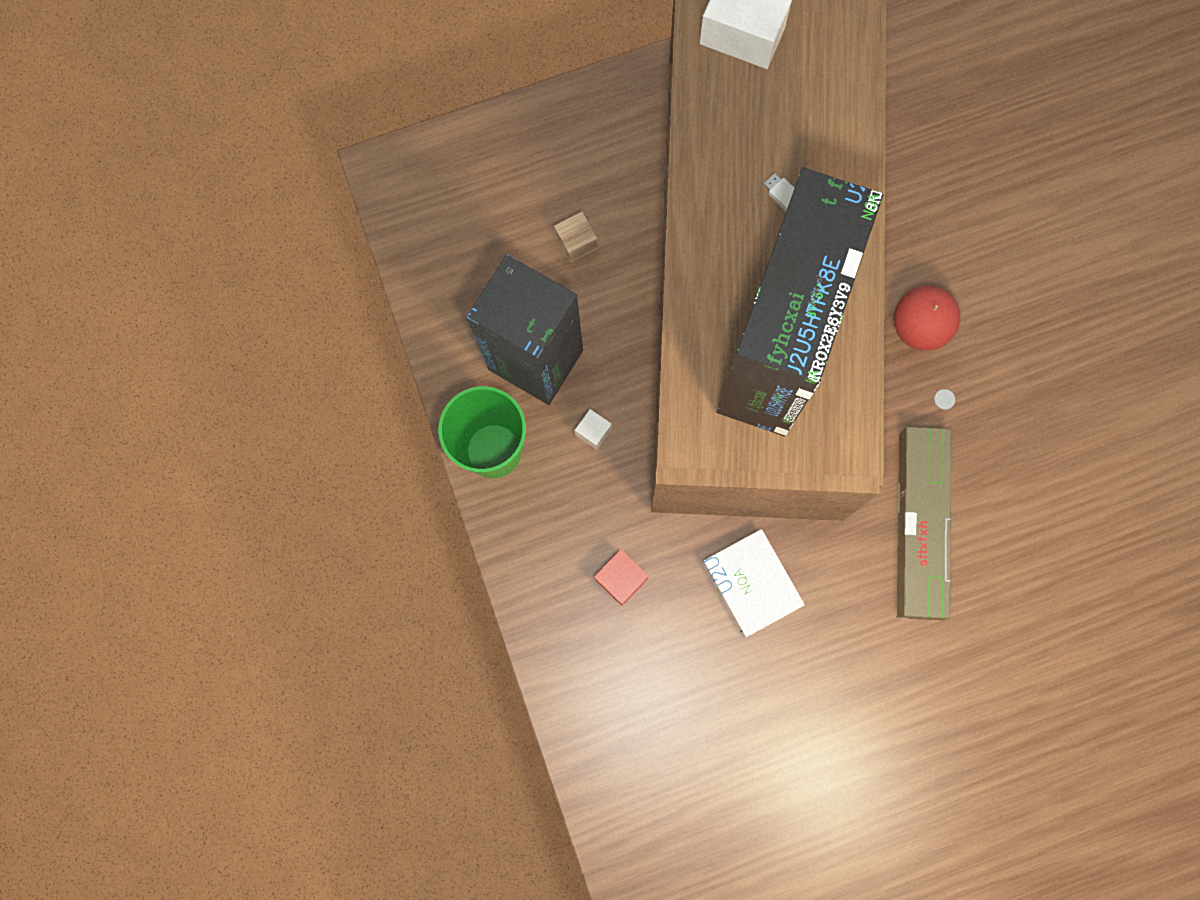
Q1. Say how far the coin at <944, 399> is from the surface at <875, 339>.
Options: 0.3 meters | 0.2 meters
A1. 0.2 meters

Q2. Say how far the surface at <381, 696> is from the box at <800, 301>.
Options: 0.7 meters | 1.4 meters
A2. 1.4 meters

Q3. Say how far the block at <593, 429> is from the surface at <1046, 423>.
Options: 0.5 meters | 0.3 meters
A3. 0.5 meters

